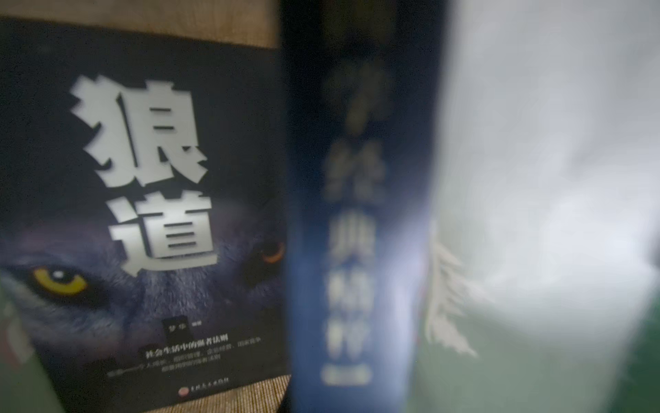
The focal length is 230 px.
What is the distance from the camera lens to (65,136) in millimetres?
93

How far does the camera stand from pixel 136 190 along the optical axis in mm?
107

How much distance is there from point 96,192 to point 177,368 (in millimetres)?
113

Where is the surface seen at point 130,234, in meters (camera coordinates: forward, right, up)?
(0.112, -0.096, -0.013)

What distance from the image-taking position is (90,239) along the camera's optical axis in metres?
0.106

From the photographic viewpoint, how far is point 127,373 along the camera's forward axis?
136 mm

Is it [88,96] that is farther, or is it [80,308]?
[80,308]

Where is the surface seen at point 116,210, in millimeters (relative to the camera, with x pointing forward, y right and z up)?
(106, -98, -2)

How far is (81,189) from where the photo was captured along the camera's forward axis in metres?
0.099

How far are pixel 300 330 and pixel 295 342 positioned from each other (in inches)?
0.68

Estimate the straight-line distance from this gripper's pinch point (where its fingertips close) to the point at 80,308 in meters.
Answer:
0.127

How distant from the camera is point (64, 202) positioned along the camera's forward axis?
0.099 m

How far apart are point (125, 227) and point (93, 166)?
2.8cm

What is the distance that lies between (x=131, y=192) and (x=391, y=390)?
0.421 feet

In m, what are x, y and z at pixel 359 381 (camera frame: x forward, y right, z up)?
(0.063, 0.008, -0.045)

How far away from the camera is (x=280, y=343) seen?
17.2 cm

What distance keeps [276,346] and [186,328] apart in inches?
2.49

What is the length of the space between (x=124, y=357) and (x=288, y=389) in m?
0.128

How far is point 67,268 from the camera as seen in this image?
0.353 ft

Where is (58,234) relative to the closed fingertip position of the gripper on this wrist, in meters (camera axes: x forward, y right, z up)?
(0.006, -0.120, 0.039)

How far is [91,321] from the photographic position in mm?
120
